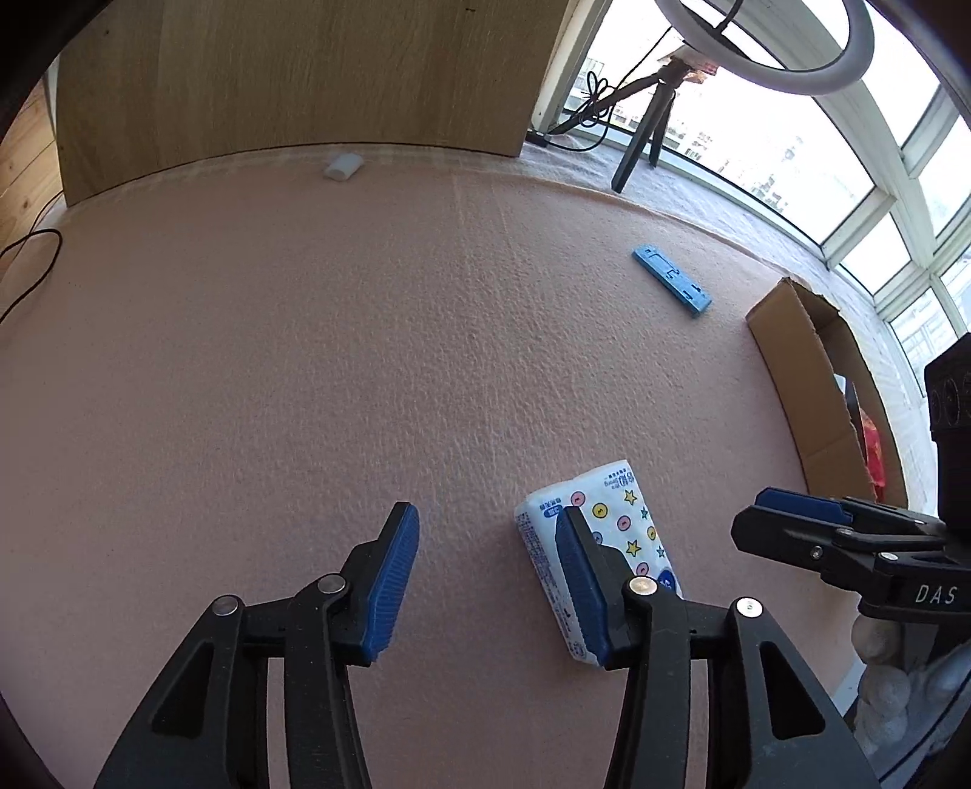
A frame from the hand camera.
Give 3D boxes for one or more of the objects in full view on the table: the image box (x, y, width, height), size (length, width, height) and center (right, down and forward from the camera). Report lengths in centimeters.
1. blue plastic object: [555, 512, 56, 154]; [4.0, 0.4, 8.6]; [1.8, 5.8, 10.5] cm
2. blue plastic object: [361, 505, 58, 156]; [4.2, 0.8, 7.4]; [-2.8, 5.4, 10.2] cm

